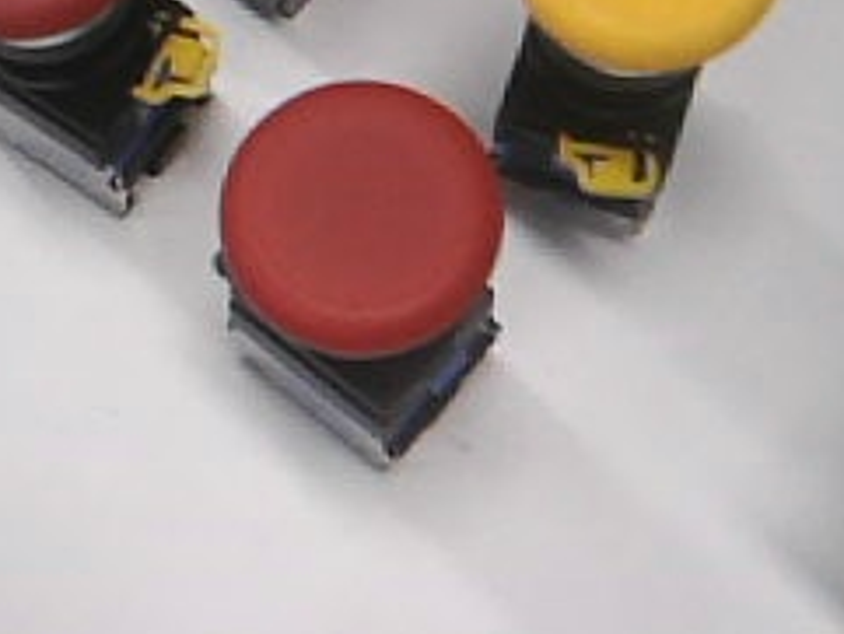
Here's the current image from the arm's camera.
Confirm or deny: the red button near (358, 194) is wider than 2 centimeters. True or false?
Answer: True
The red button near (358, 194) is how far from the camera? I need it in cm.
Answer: 23.0 centimeters
